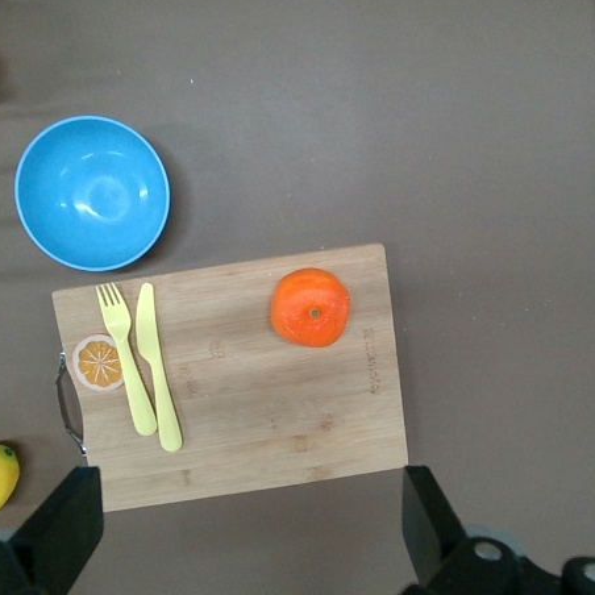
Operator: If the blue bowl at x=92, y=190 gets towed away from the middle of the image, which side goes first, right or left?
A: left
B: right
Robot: A
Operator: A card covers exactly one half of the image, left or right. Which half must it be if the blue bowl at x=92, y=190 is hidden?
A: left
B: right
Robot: A
